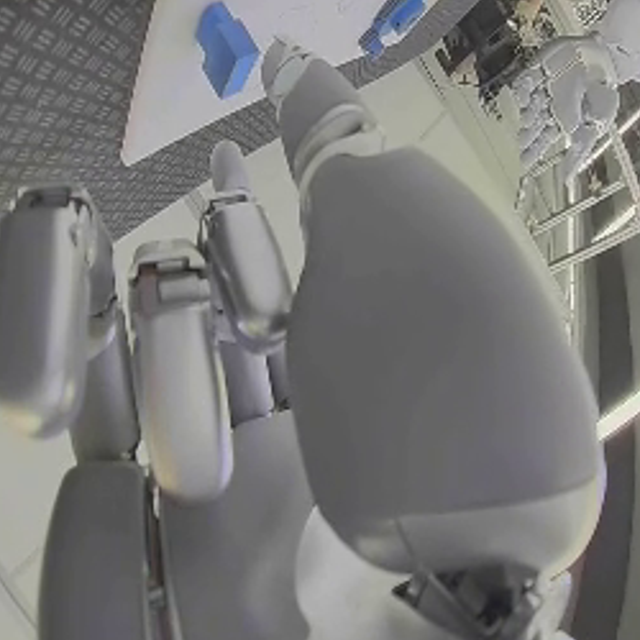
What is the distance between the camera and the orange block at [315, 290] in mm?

There isn't an orange block in this view.

Which is closer: pixel [615, 464], the block at [226, 49]?

the block at [226, 49]

